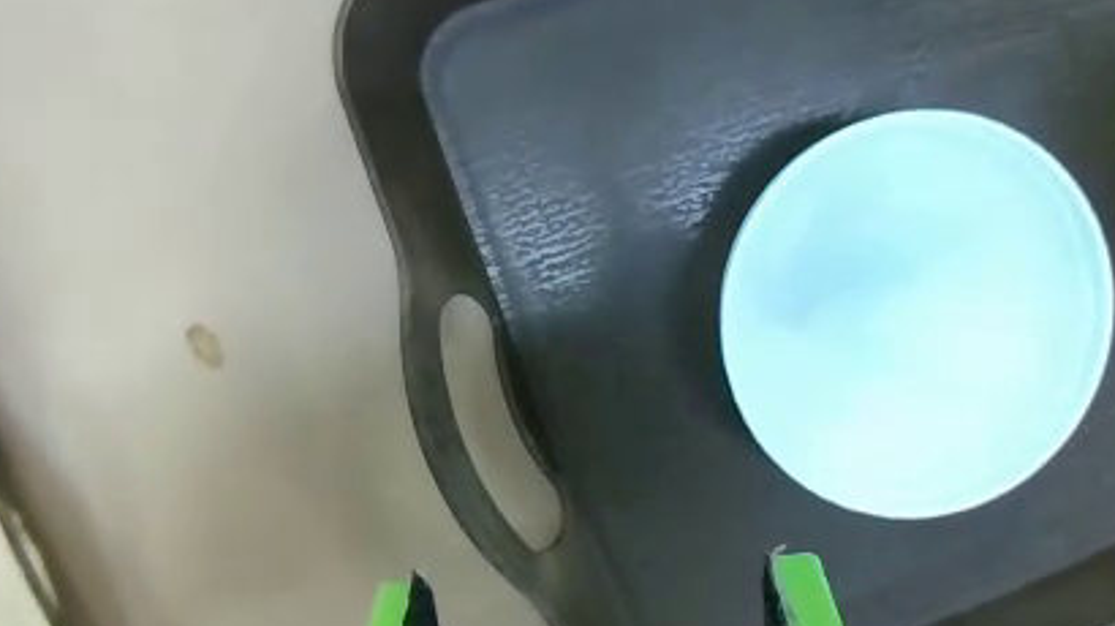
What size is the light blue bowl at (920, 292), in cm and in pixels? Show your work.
True span ≈ 11.3 cm
Edges: (917, 112), (917, 518)
Span in pixels = 518 - 112 = 406 px
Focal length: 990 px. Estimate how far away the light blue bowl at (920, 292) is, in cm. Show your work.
Distance = focal length × true span / span in pixels = 990 × 11.3 / 406 = 27.6 cm
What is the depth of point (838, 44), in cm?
30.3
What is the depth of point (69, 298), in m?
0.298
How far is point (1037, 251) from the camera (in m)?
0.264
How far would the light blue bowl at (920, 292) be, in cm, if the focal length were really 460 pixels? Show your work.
Distance = focal length × true span / span in pixels = 460 × 11.3 / 406 = 12.8 cm
